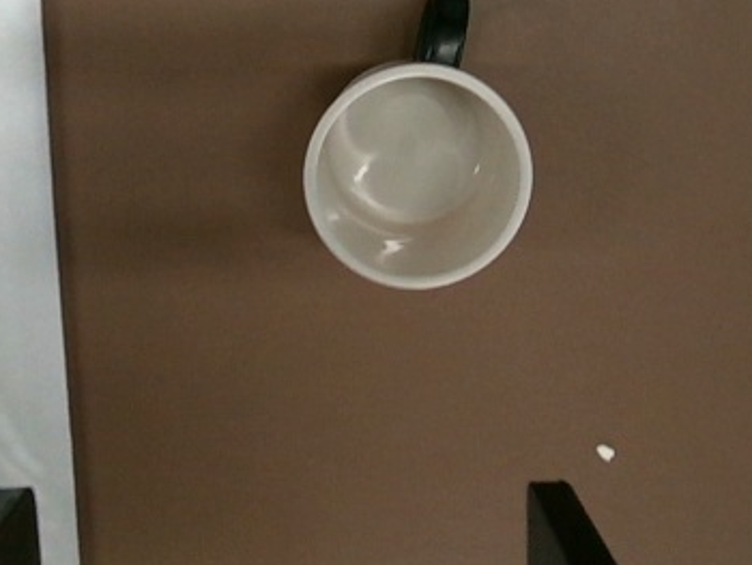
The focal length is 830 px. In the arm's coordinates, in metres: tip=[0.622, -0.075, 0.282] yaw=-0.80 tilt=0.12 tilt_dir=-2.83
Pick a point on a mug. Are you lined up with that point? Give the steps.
Mug: at (417, 157)
Spot straight below the gripper: (336, 226)
Error right in the image ~ 0.038 m
Error up in the image ~ 0.018 m
Image right, in the arm's axes = (cos(yaw), sin(yaw)) = (cos(-0.80), sin(-0.80)) = (0.697, -0.717)
Image up, in the arm's axes = (-sin(yaw), cos(yaw)) = (0.717, 0.697)
Move = error right * image right + error up * image up = 0.038 * (0.697, -0.717) + 0.018 * (0.717, 0.697) = (0.039, -0.015) m
New position = tip + move = (0.622, -0.075) + (0.039, -0.015) = (0.661, -0.090) m
Distance to move = sqrt(0.039**2 + (-0.015)**2) = 0.042 m
Lined up (within 0.02 m)? 0.042 >= 0.02, so no
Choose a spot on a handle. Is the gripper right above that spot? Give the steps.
Handle: at (443, 31)
Spot straight below the gripper: (336, 226)
Error right in the image ~ 0.047 m
Error up in the image ~ 0.083 m
Image right, in the arm's axes = (cos(yaw), sin(yaw)) = (cos(-0.80), sin(-0.80)) = (0.697, -0.717)
Image up, in the arm's axes = (-sin(yaw), cos(yaw)) = (0.717, 0.697)
Move = error right * image right + error up * image up = 0.047 * (0.697, -0.717) + 0.083 * (0.717, 0.697) = (0.092, 0.024) m
New position = tip + move = (0.622, -0.075) + (0.092, 0.024) = (0.714, -0.051) m
Distance to move = sqrt(0.092**2 + 0.024**2) = 0.095 m
Lined up (within 0.02 m)? 0.095 >= 0.02, so no
